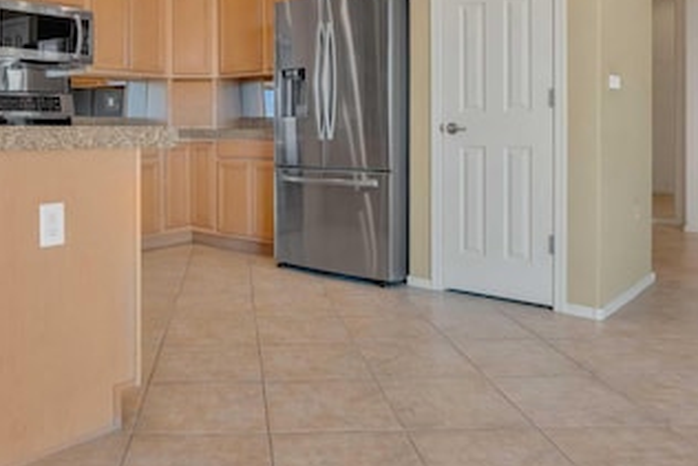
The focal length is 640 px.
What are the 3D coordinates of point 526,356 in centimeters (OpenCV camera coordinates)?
(71, 48, 282)

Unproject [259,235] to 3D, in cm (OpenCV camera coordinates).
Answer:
(-71, 0, 494)

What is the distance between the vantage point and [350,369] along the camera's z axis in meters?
2.60

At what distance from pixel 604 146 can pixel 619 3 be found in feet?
2.66

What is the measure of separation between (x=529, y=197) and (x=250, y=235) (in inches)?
89.9

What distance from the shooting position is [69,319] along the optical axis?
182 centimetres

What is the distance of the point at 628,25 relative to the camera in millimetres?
3629

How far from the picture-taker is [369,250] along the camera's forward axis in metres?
3.96

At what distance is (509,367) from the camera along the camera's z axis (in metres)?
2.69

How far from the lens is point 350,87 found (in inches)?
154

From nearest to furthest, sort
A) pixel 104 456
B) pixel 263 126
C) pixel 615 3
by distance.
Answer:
pixel 104 456, pixel 615 3, pixel 263 126

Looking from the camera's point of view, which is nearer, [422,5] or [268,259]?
[422,5]

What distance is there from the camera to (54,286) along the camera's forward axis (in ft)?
5.77

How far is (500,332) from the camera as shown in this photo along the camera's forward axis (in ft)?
10.3

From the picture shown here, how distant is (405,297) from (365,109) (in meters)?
1.13

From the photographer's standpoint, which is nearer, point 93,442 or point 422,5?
point 93,442

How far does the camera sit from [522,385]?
2.52 metres

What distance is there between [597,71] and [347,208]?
161cm

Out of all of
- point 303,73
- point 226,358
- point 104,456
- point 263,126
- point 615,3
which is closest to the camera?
point 104,456

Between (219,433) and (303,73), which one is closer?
(219,433)

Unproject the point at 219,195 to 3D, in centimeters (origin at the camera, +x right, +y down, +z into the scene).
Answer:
(-107, -32, 514)

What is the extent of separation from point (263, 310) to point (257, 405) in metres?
1.18

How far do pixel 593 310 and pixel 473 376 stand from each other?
3.59ft
